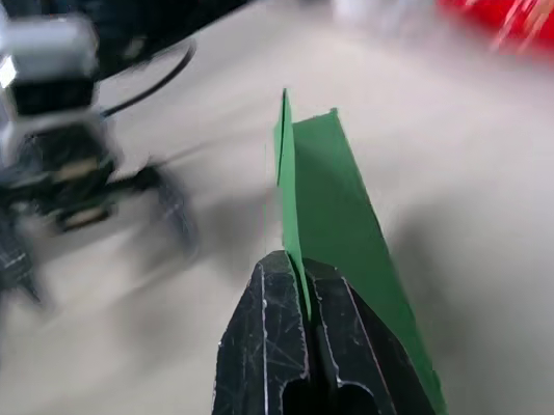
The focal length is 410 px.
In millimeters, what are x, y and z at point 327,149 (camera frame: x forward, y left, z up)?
(160, -20, 22)

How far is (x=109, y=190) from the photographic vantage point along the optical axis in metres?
0.226

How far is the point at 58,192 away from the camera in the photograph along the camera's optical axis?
21.3 cm

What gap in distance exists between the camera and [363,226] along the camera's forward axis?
142 millimetres

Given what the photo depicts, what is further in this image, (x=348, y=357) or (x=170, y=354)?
(x=170, y=354)

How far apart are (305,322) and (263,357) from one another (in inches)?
0.42

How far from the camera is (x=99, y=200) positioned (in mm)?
226

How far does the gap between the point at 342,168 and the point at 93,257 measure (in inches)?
7.56

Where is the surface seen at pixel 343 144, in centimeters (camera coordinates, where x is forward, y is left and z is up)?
(16.6, -2.7, 2.5)

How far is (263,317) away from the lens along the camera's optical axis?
0.066 m

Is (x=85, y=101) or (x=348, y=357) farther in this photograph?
(x=85, y=101)

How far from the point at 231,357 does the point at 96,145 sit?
0.592 feet

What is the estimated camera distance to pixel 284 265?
80 mm

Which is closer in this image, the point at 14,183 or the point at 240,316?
the point at 240,316

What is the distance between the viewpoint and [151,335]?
207 millimetres

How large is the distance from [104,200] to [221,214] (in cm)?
6.8

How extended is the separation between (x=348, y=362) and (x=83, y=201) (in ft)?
0.657

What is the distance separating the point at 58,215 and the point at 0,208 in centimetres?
2.8

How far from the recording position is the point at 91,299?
0.242 meters

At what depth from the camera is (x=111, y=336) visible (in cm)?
21.7

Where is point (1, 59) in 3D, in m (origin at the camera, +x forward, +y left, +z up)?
(0.177, 0.122, 0.066)
